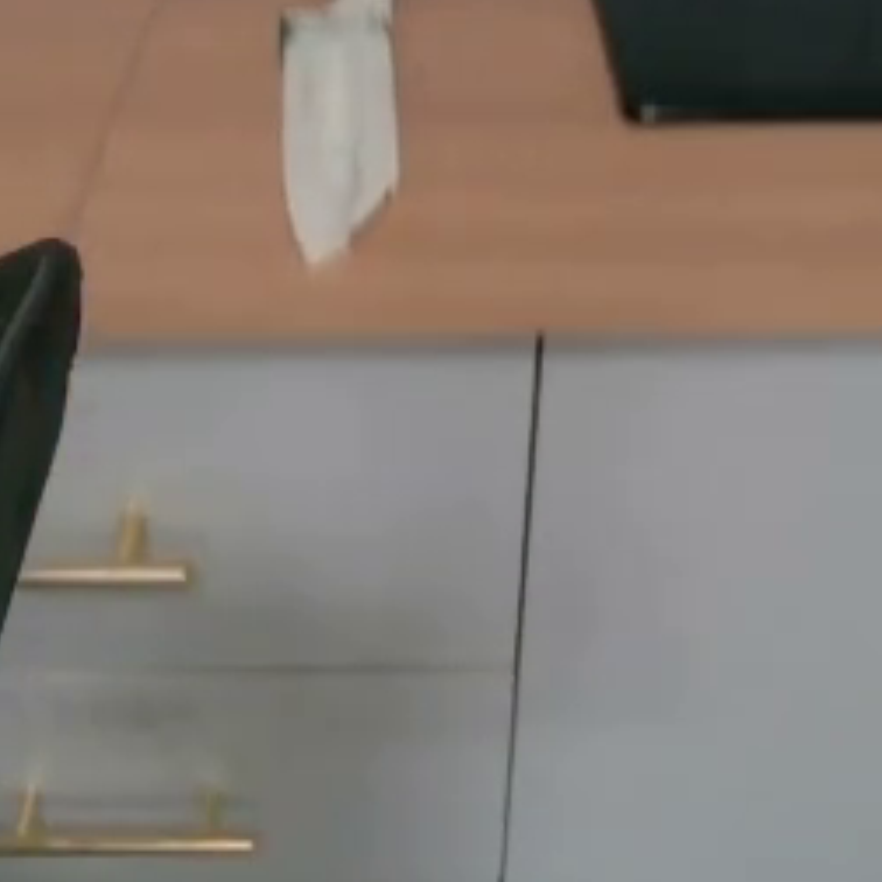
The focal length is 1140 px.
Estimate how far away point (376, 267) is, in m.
0.348
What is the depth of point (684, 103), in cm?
40.8
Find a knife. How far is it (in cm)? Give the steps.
Location: (337, 78)
Endpoints: (280, 75), (392, 77)
Apparent size = √((392 - 280)² + (77 - 75)²) = 112 px
True size ≈ 4.1 cm
Depth = focal length · true size / apparent size = 1140 · 4.1 / 112 = 41.7 cm
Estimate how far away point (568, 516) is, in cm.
43.0
